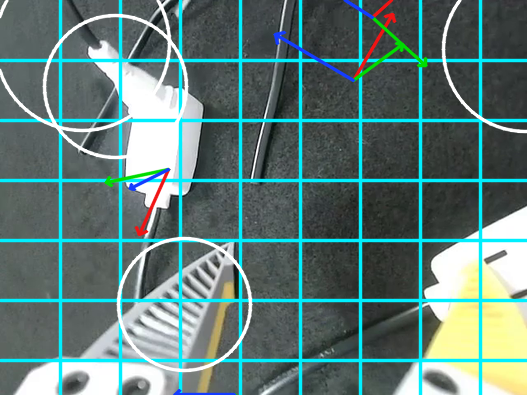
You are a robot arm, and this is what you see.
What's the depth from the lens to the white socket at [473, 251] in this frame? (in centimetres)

It's about 12.9 cm away.

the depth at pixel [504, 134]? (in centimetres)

Estimated at 14.2 cm.

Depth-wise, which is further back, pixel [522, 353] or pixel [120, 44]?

The more distant is pixel [120, 44].

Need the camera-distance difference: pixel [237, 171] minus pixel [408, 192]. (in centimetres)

I'd say 3.3 cm.

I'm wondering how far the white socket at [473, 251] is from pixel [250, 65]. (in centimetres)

12.9 cm

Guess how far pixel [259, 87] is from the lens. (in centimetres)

The camera is 18.5 cm from pixel [259, 87].

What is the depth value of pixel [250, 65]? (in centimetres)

Around 18.8 cm.

